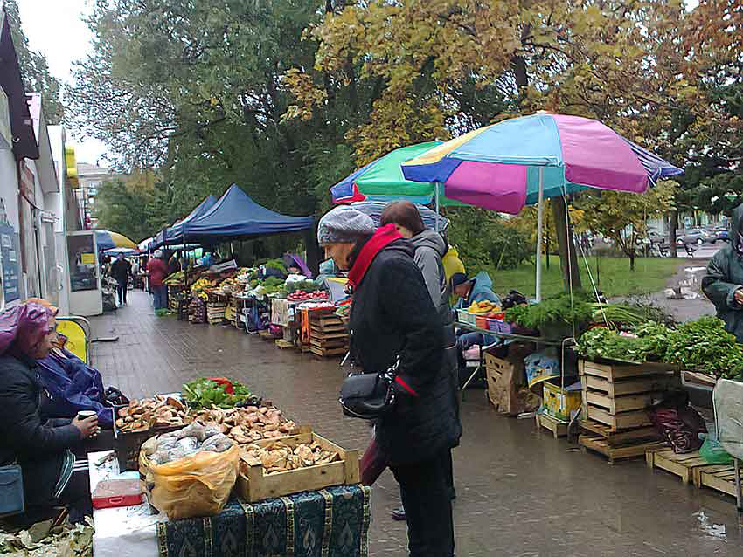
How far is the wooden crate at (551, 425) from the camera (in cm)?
649.6
